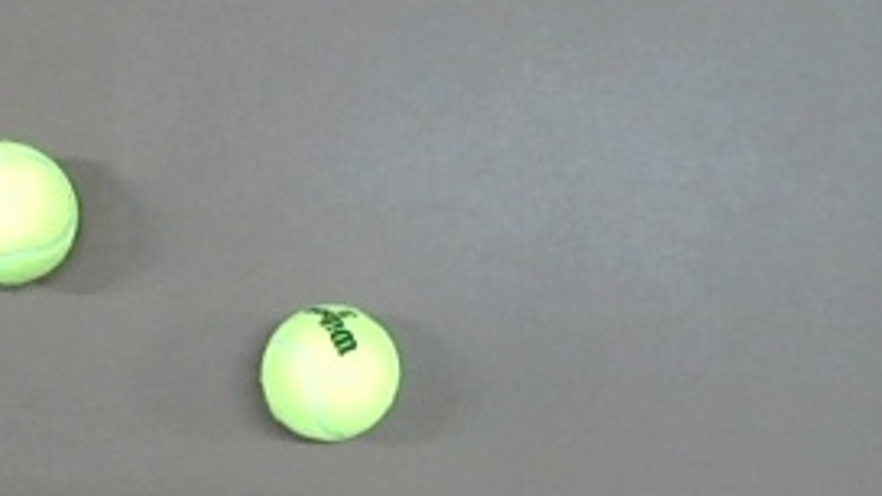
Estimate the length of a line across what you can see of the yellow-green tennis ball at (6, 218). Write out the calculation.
Actual size ≈ 6.8 cm
Edge pixels: (6, 141), (6, 283)
Size in pixels = 283 − 141 = 142 px
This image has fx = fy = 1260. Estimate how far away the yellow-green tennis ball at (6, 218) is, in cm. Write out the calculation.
Distance = focal length × actual size ÷ size in pixels = 1260 × 6.8 ÷ 142 = 60.3 cm
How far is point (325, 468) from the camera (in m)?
0.67
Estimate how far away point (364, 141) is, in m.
0.65
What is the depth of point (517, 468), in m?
0.67
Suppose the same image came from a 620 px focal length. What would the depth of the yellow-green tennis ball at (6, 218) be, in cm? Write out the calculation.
Distance = focal length × actual size ÷ size in pixels = 620 × 6.8 ÷ 142 = 29.7 cm
